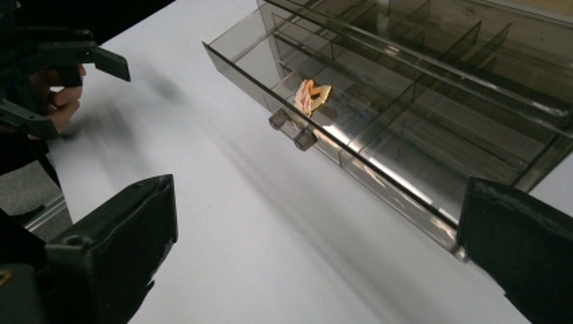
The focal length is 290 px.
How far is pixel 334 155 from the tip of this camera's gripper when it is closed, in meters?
0.063

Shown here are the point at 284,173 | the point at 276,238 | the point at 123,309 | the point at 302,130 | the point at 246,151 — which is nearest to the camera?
the point at 123,309

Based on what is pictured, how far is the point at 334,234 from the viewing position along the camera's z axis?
228 millimetres

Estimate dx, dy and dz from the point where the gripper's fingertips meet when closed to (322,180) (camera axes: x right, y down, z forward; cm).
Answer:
(2.3, 0.9, 14.4)

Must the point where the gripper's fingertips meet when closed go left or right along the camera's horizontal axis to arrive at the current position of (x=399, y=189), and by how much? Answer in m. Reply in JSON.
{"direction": "right", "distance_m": 0.042}

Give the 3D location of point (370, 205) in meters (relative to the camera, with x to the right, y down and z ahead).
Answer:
(0.067, 0.035, 0.233)

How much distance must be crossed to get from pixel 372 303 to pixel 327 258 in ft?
0.138

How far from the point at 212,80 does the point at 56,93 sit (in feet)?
0.558

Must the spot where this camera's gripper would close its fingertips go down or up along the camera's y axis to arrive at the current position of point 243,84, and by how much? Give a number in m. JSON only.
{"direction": "up", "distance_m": 0.064}

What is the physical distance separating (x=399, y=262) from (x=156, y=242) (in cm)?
17.9

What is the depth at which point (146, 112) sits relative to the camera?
36.5 centimetres

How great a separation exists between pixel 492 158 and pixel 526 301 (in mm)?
192

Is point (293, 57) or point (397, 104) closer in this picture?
point (397, 104)

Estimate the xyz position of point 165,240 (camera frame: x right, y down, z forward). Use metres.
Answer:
(-0.034, 0.022, 0.082)

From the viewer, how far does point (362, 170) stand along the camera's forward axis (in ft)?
0.496

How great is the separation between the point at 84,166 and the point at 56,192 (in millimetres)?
1328

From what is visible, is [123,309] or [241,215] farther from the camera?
[241,215]

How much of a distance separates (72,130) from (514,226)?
46.1 centimetres

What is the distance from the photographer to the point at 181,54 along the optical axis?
0.416 metres

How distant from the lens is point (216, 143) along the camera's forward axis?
0.309 meters

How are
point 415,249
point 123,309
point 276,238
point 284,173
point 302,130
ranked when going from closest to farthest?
1. point 123,309
2. point 302,130
3. point 415,249
4. point 276,238
5. point 284,173

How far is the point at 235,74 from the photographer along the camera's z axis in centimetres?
21.8

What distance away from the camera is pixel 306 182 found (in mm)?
258

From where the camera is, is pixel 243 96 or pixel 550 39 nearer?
pixel 550 39

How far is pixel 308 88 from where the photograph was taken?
207 millimetres

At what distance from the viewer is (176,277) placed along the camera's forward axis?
0.789 feet

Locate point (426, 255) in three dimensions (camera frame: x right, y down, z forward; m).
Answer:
(0.098, 0.066, 0.204)
